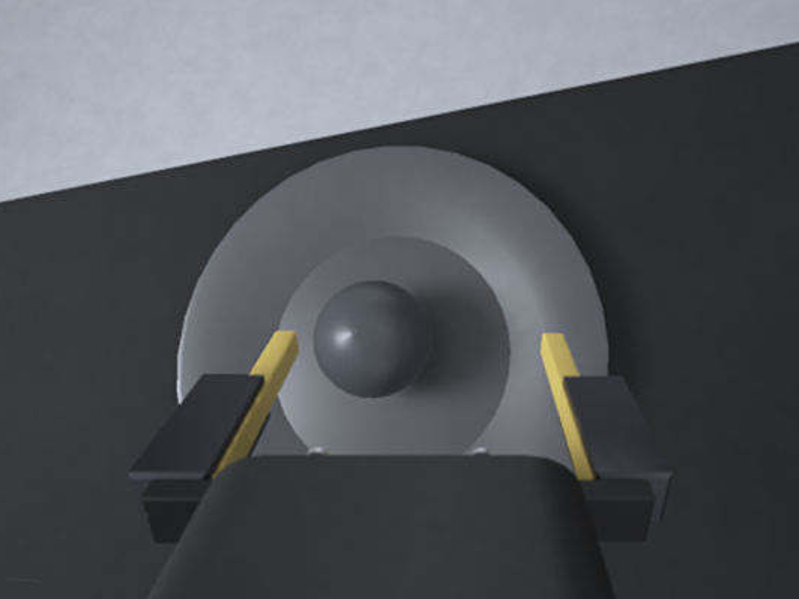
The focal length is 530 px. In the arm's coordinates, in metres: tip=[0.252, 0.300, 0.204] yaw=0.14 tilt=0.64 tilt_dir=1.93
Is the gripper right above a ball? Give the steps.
Ball: pixel (373, 338)
Where the gripper would land if it went straight down: (469, 365)
Gap right in the image ≈ -0.041 m
Gap up in the image ≈ 0.010 m
Image right, in the arm's axes = (cos(yaw), sin(yaw)) = (cos(0.14), sin(0.14)) = (0.990, 0.140)
Image up, in the arm's axes = (-sin(yaw), cos(yaw)) = (-0.140, 0.990)
Move = gap right · image right + gap up · image up = -0.041 · (0.990, 0.140) + 0.010 · (-0.140, 0.990) = (-0.042, 0.004) m
New position = tip + move = (0.252, 0.300) + (-0.042, 0.004) = (0.210, 0.304) m
Distance to move = √((-0.042)² + 0.004²) = 0.042 m
Lined up (within 0.02 m)? 0.042 ≥ 0.02, so no
